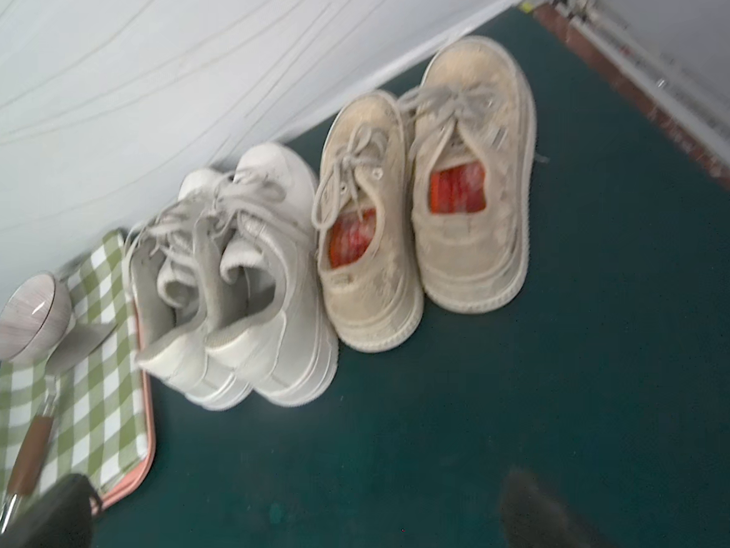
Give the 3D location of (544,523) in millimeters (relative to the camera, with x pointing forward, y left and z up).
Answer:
(89, -33, -44)

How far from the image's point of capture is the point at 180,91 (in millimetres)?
446

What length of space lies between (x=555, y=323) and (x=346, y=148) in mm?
199

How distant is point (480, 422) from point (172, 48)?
17.11 inches

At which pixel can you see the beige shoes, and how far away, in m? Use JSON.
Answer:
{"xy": [380, 282], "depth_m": 0.319}

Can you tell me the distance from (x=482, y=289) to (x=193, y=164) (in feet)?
1.291

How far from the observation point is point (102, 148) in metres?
0.462

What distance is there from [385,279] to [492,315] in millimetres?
90

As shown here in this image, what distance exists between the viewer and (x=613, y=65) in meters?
0.424

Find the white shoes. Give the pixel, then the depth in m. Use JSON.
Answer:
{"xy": [263, 334], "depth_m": 0.291}

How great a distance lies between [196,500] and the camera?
35.7 centimetres

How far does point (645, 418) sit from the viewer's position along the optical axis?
0.966 ft

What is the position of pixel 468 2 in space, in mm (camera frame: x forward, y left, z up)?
(489, -109, 280)

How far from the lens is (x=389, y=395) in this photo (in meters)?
0.347

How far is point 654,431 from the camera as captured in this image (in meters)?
0.290

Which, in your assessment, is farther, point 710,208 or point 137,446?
point 137,446

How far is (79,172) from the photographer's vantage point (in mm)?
475

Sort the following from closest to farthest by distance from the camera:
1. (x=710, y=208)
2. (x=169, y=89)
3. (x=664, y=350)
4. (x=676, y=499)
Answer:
1. (x=676, y=499)
2. (x=664, y=350)
3. (x=710, y=208)
4. (x=169, y=89)

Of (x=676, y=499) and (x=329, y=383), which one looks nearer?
(x=676, y=499)
